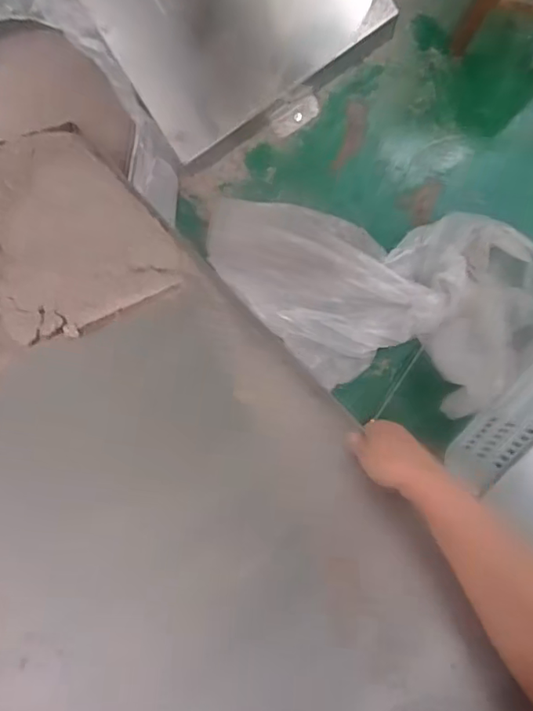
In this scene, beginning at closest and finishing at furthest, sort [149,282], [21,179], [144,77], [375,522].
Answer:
[375,522] → [149,282] → [21,179] → [144,77]

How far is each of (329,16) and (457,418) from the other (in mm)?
798

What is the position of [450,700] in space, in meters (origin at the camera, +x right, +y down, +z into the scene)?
(0.156, 0.293, 0.415)

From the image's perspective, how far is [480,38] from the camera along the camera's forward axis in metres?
1.220

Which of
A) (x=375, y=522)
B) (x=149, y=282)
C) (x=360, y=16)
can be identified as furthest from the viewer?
(x=360, y=16)

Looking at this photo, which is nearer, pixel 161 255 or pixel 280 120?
pixel 161 255

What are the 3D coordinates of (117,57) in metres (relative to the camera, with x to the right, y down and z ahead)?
(-0.282, -0.559, 1.193)

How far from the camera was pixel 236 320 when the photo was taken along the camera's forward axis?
2.485 feet

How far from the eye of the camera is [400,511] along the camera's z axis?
1.674 ft

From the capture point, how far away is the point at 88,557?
54.0 cm

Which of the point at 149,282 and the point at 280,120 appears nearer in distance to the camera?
the point at 149,282

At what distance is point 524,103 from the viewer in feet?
3.944

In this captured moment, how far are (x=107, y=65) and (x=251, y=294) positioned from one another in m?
0.506

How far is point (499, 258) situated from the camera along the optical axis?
3.686 ft

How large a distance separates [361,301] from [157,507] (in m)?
0.697

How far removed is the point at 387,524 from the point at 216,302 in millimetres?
407

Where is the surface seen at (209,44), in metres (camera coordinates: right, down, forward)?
(-0.106, -0.602, 1.218)

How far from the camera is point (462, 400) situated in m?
1.085

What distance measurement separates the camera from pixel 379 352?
1168 millimetres

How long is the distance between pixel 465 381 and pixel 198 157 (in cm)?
68.2

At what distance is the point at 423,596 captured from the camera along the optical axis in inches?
18.56

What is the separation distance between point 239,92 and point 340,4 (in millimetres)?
243
